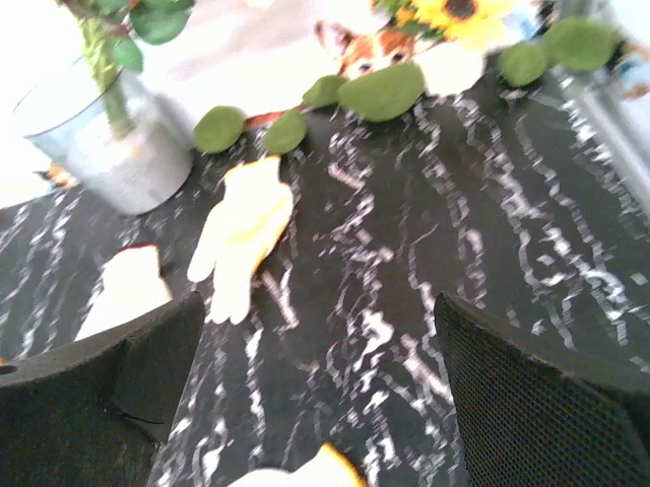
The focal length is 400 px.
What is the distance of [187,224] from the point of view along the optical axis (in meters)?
0.523

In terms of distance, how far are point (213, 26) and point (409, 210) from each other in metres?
0.323

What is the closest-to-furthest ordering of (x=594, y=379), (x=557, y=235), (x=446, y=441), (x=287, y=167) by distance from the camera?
(x=594, y=379)
(x=446, y=441)
(x=557, y=235)
(x=287, y=167)

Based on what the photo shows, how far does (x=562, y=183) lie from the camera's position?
39.3cm

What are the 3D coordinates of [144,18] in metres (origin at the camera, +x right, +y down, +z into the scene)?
(-0.155, -0.196, 0.337)

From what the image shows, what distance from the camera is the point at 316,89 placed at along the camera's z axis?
572 millimetres

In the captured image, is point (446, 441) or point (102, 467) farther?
point (446, 441)

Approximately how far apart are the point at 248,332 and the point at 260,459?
0.120m

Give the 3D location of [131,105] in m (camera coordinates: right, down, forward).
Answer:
(-0.240, -0.177, 0.487)

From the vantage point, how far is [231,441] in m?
0.354

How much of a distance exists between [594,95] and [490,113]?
0.110 metres

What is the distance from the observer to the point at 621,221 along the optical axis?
0.355 meters

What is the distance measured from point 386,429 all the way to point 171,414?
0.247 metres

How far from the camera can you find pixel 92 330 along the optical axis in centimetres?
46.5

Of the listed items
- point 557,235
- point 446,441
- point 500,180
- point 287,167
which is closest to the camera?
point 446,441

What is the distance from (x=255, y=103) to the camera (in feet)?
1.955

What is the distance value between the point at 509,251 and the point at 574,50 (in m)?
0.292

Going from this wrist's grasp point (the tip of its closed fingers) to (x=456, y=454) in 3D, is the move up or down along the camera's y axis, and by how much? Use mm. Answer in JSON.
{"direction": "down", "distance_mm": 136}

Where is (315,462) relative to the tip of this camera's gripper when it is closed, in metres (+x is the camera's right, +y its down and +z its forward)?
(-0.006, 0.156, 0.175)

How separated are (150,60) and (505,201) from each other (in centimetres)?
44.8

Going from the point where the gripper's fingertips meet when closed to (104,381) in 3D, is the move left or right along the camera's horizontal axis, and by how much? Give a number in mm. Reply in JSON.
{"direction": "left", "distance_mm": 43}

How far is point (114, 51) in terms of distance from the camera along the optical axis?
35.4 centimetres

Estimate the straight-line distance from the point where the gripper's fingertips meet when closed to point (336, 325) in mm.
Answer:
242

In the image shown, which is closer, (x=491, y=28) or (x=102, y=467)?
(x=102, y=467)

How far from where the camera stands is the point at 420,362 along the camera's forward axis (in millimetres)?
342

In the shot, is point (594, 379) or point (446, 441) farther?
point (446, 441)

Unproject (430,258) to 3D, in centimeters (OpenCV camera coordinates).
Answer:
(10.3, 1.0, 39.2)
